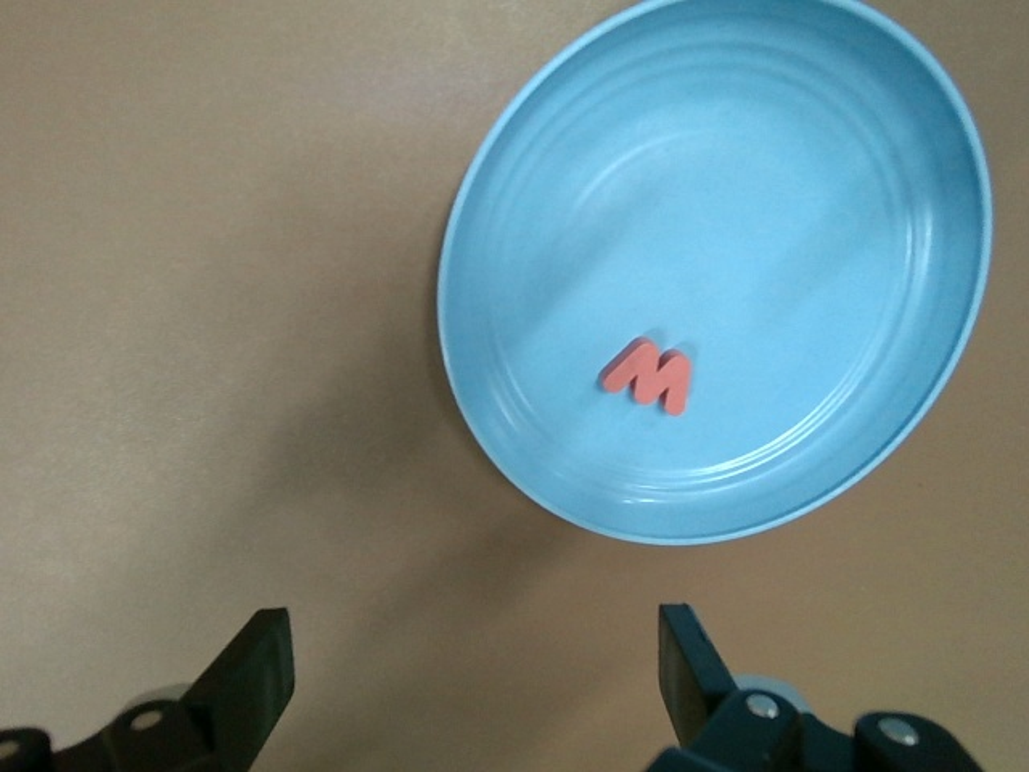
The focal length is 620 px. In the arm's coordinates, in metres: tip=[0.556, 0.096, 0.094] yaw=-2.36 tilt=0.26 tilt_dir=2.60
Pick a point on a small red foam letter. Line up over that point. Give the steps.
Small red foam letter: pixel (655, 373)
Going straight down, the gripper lands at: (472, 447)
Error right in the picture ~ 0.071 m
Error up in the picture ~ 0.034 m
Picture right, in the arm's axes = (cos(yaw), sin(yaw)) = (cos(-2.36), sin(-2.36)) = (-0.710, -0.704)
Picture up, in the arm's axes = (-sin(yaw), cos(yaw)) = (0.704, -0.710)
Move = error right * picture right + error up * picture up = 0.071 * (-0.710, -0.704) + 0.034 * (0.704, -0.710) = (-0.026, -0.074) m
Target = tip + move = (0.556, 0.096) + (-0.026, -0.074) = (0.530, 0.022) m
Distance to move = sqrt((-0.026)**2 + (-0.074)**2) = 0.078 m
Already lined up (within 0.02 m)? 0.078 >= 0.02, so no
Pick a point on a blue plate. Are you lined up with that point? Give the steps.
Blue plate: pixel (737, 184)
Going straight down, the gripper lands at: (472, 447)
Error right in the picture ~ 0.099 m
Error up in the picture ~ 0.102 m
Picture right, in the arm's axes = (cos(yaw), sin(yaw)) = (cos(-2.36), sin(-2.36)) = (-0.710, -0.704)
Picture up, in the arm's axes = (-sin(yaw), cos(yaw)) = (0.704, -0.710)
Move = error right * picture right + error up * picture up = 0.099 * (-0.710, -0.704) + 0.102 * (0.704, -0.710) = (0.002, -0.142) m
Target = tip + move = (0.556, 0.096) + (0.002, -0.142) = (0.558, -0.046) m
Distance to move = sqrt(0.002**2 + (-0.142)**2) = 0.142 m
Lined up (within 0.02 m)? 0.142 >= 0.02, so no
